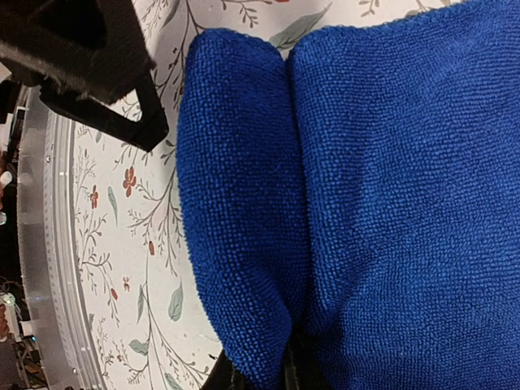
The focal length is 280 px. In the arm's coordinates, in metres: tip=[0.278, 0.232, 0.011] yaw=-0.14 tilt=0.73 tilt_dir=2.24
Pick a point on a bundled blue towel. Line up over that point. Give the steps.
Bundled blue towel: at (349, 171)
Spot straight below the gripper: (266, 333)
Offset right in the image: about 0.031 m
Offset up in the image: about 0.057 m
Image right, in the arm's axes = (cos(yaw), sin(yaw)) = (cos(-0.14), sin(-0.14)) = (0.990, -0.140)
Image up, in the arm's axes = (-sin(yaw), cos(yaw)) = (0.140, 0.990)
Move = offset right * image right + offset up * image up = 0.031 * (0.990, -0.140) + 0.057 * (0.140, 0.990) = (0.039, 0.052) m
Goal = tip + move = (0.278, 0.232) + (0.039, 0.052) = (0.317, 0.284) m
Distance to move = sqrt(0.039^2 + 0.052^2) = 0.065 m
Lined up already (within 0.02 m)? 0.065 >= 0.02, so no
